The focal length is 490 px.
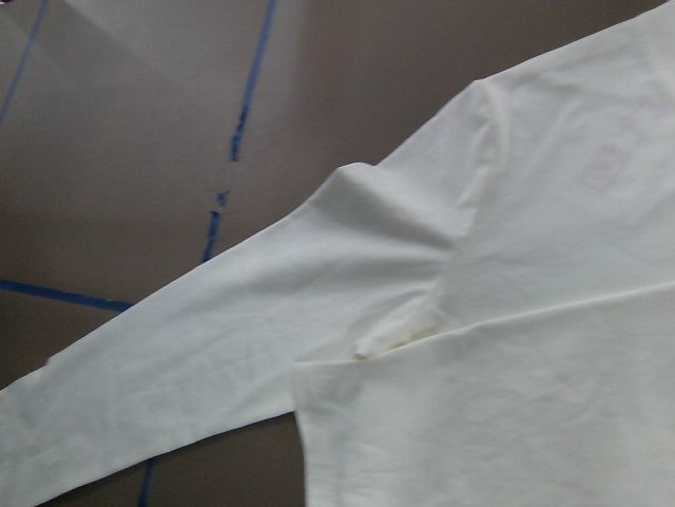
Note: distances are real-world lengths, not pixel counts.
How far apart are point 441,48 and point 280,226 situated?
0.617ft

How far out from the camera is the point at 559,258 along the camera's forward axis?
30.0 cm

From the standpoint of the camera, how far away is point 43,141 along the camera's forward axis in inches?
22.67

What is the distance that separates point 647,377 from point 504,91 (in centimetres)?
20.5

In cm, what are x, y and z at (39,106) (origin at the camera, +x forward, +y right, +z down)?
(60.1, -37.0, -18.0)

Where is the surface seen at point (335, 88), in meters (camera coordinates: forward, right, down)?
(0.411, -0.002, -0.138)

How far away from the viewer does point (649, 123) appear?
0.30 m

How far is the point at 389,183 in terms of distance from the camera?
1.196ft

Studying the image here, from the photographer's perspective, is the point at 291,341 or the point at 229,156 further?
the point at 229,156

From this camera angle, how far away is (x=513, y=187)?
325 mm

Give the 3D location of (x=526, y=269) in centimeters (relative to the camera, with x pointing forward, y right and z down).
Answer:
(30.6, 11.8, 1.1)

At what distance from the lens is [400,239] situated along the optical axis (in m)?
0.35

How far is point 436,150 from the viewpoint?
1.167 feet

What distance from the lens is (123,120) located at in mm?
522

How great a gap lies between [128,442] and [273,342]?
0.16 metres

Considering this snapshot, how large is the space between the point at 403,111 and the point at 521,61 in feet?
0.29

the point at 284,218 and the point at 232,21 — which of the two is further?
the point at 232,21

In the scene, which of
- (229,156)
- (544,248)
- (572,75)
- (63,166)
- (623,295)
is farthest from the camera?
(63,166)

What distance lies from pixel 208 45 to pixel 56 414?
1.256 ft

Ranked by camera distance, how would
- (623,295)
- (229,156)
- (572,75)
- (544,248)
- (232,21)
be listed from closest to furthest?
(623,295)
(544,248)
(572,75)
(229,156)
(232,21)

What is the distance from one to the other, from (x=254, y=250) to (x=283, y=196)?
0.165 feet

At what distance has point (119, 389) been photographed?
0.42m

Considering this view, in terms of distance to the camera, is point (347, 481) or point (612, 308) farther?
point (347, 481)
